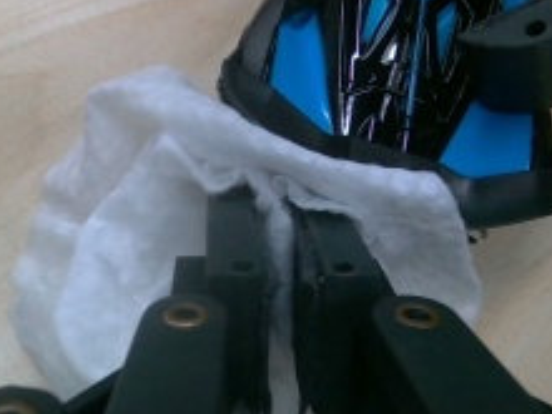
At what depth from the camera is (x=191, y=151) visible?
9.2 centimetres

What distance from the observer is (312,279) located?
0.251 feet

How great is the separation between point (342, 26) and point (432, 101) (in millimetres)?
24

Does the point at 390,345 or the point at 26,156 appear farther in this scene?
the point at 26,156

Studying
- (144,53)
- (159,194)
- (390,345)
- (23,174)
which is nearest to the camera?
(390,345)

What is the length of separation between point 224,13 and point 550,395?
0.12 metres

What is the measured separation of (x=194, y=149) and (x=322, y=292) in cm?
3.4

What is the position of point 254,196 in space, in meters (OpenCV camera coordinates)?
(-0.004, -0.002, 0.092)

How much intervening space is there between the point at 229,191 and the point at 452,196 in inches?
1.38

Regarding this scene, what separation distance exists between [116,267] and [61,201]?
2.1 centimetres

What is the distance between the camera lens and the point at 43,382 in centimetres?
8.6

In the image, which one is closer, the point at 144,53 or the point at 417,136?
the point at 417,136

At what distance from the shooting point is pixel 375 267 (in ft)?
0.25

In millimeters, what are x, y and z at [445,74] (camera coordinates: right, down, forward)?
(34, -27, 113)

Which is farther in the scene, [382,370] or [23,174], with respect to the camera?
[23,174]

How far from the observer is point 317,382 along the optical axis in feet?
0.25

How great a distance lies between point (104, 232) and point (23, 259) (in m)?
0.02

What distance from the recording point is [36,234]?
10.3 cm

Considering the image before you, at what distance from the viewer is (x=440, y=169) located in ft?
0.29

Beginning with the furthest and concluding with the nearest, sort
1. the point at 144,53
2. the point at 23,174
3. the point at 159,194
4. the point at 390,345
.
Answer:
the point at 144,53 → the point at 23,174 → the point at 159,194 → the point at 390,345

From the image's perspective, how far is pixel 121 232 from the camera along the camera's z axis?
93 mm

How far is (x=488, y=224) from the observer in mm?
97

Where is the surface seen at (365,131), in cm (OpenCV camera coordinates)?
(1.6, -1.4, 10.1)
